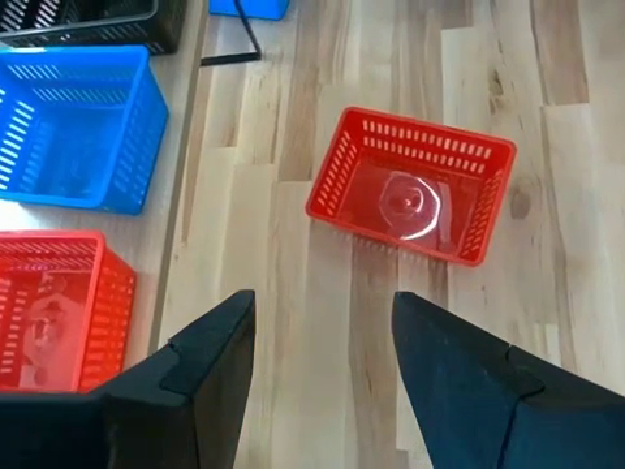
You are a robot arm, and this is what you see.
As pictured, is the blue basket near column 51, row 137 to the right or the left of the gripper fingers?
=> Left
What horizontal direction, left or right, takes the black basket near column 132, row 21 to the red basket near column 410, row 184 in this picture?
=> Right
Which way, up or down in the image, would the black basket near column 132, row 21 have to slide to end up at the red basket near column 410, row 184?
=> Down
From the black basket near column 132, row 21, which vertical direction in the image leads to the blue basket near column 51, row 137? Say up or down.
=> Down
